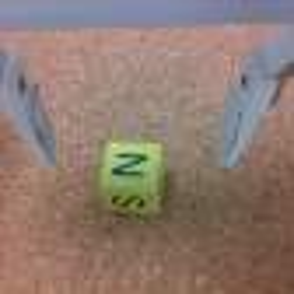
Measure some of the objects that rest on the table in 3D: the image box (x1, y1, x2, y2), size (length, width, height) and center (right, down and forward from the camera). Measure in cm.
1. yellow letter cube: [98, 144, 164, 214], [3.7, 3.3, 3.4], [-0.8, 2.2, 23.9] cm

